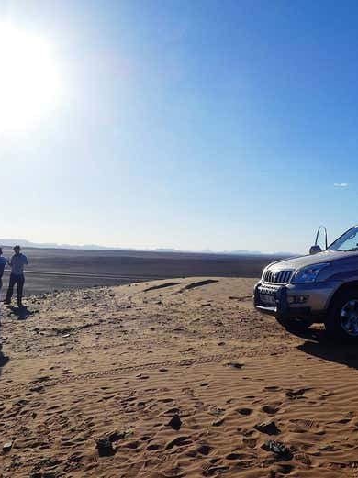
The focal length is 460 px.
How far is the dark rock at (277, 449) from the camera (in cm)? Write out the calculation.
Edges: (265, 441), (291, 457)
Actual span ≈ 26.2 cm
Span in the image = √((291 - 265)² + (457 - 441)²) = 31 px
Distance from the camera = focal length × actual span / span in the image = 460 × 26.2 / 31 = 388.8 cm
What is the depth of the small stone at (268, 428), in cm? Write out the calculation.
Edges: (254, 428), (277, 425)
Actual span ≈ 22.3 cm
Span in the image = √((277 - 254)² + (428 - 425)²) = 23 px
Distance from the camera = focal length × actual span / span in the image = 460 × 22.3 / 23 = 446.0 cm
